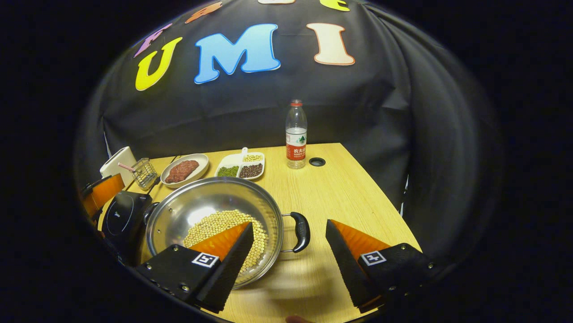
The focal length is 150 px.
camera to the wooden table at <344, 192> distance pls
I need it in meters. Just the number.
0.333

